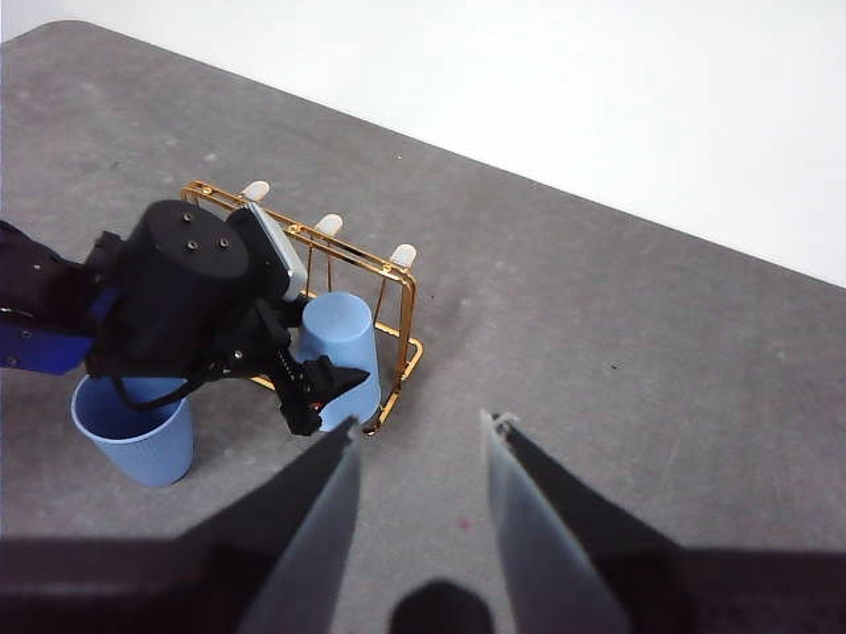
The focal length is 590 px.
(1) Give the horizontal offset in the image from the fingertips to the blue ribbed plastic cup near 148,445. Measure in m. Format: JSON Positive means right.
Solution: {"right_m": -0.217}
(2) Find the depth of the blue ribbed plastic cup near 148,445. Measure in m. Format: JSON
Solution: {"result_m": 0.456}
